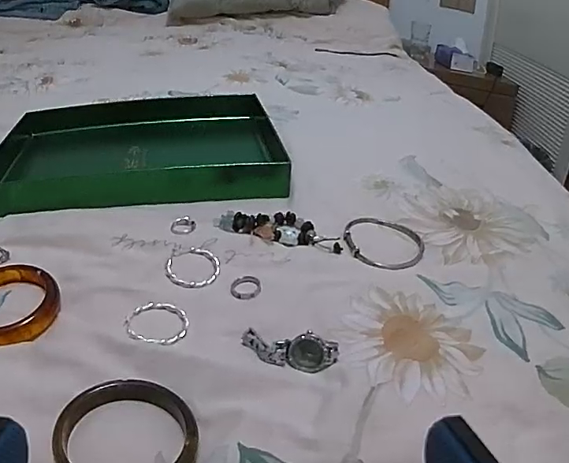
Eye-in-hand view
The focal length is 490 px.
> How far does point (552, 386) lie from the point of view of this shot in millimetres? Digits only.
263
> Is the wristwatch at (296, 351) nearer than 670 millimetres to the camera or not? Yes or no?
Yes.
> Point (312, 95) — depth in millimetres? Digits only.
769
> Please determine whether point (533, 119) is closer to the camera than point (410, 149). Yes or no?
No.
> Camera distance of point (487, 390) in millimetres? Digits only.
259
